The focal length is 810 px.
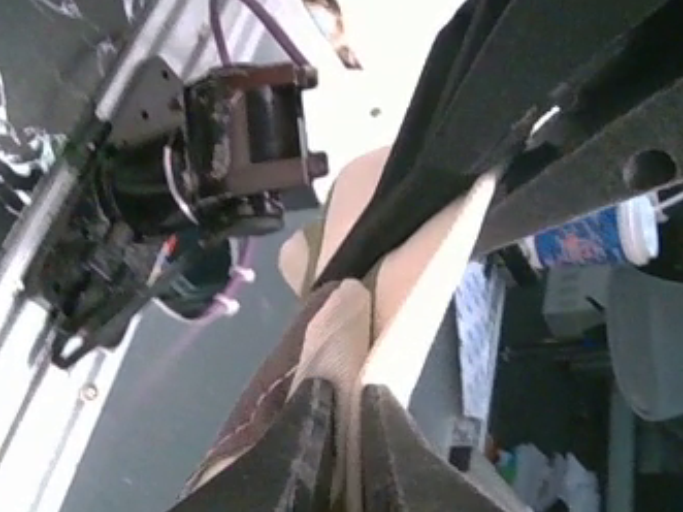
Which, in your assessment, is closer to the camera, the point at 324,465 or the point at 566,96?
the point at 324,465

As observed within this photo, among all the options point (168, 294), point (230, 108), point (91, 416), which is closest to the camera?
point (230, 108)

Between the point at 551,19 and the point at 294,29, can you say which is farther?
the point at 294,29

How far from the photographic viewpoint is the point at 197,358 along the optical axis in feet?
1.779

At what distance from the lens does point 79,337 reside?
1.503 ft

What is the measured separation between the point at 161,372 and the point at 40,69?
0.646 feet

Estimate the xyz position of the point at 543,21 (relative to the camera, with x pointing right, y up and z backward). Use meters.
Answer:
(0.035, 0.040, -0.140)

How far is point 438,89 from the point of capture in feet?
0.638

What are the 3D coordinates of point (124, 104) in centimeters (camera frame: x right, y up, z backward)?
(-13.9, 9.7, -52.5)

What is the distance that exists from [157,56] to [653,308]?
1746mm

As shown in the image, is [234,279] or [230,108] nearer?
[230,108]

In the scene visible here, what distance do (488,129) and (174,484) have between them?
41.3 cm

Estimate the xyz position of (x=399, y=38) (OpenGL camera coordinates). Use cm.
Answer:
(5.3, 19.7, -74.6)

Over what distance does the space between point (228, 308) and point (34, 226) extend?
0.159 m

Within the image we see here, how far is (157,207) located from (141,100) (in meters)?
0.096

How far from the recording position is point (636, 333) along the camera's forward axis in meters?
1.995

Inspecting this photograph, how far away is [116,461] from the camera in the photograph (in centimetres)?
47.2

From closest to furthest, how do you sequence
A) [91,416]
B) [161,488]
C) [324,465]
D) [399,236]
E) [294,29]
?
[324,465] < [399,236] < [91,416] < [161,488] < [294,29]

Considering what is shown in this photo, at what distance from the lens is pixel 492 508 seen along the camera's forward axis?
0.086 m

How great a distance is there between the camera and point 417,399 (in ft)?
2.570

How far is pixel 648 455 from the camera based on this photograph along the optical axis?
2.953m

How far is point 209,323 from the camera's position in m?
0.559

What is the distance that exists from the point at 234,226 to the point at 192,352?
0.136 m
